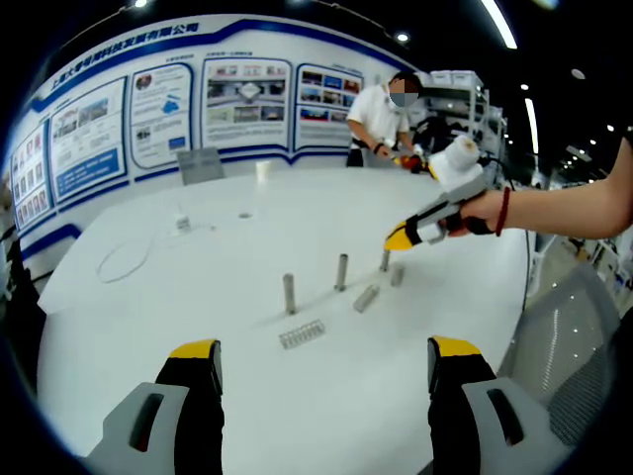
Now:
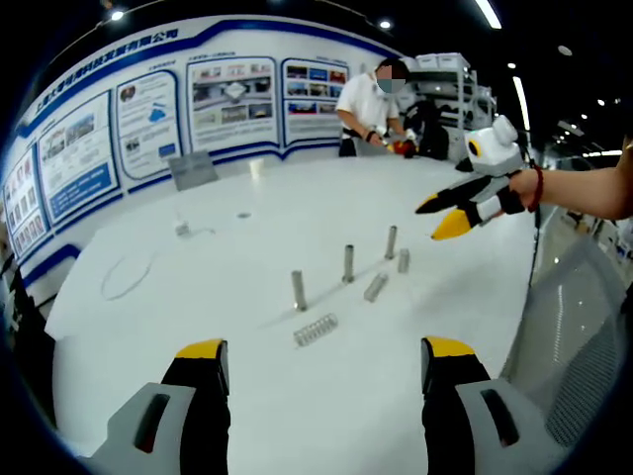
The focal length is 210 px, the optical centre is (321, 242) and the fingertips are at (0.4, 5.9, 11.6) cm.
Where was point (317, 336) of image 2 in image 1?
[302, 340]
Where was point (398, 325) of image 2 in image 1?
[386, 336]
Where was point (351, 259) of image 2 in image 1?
[344, 269]
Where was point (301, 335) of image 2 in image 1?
[286, 339]
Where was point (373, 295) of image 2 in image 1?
[362, 305]
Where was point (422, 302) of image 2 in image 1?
[412, 316]
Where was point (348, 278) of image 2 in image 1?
[340, 287]
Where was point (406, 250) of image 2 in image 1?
[400, 264]
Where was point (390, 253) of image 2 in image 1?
[384, 265]
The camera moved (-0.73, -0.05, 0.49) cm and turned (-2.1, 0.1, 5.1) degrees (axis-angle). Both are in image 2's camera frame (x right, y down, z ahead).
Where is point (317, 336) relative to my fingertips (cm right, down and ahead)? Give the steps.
Match in image 1: (302, 340)
Lens distortion: small
Corrected for the turn = (302, 340) rotated by (2.1, -0.1, -5.1) degrees = (310, 332)
Disparity in x = 310 - 317 = -7 px, too small to triangulate
Estimated depth ≈ 22.3 cm
Right of the camera ≈ -0.5 cm
Down from the camera ≈ 10.7 cm
Offset = (right, down, depth) - fingertips = (-0.5, 10.7, 22.3) - (0.4, 5.9, 11.6) = (-0.9, 4.8, 10.7) cm
Would the fingertips close on that exact spot? no
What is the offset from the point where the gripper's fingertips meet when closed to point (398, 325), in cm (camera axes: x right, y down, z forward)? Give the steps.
Match in image 1: (386, 336)
Lens distortion: too large to triangulate
Estimated depth ≈ 22.9 cm
Right of the camera ≈ 9.2 cm
Down from the camera ≈ 9.9 cm
Offset = (right, down, depth) - fingertips = (9.2, 9.9, 22.9) - (0.4, 5.9, 11.6) = (8.8, 4.0, 11.3) cm
Would the fingertips close on that exact spot? no
